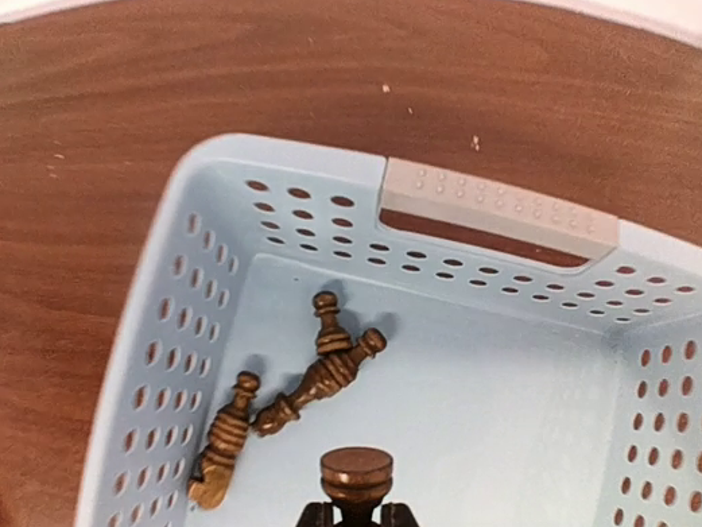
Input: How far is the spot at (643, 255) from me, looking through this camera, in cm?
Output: Maybe 13.1 cm.
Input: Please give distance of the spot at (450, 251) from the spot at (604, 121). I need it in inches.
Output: About 6.5 in.
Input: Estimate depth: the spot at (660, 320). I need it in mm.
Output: Close to 170 mm.
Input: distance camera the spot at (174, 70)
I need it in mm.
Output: 252 mm or so.
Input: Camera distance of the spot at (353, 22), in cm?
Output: 26.3 cm.
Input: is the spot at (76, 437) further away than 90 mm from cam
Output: yep
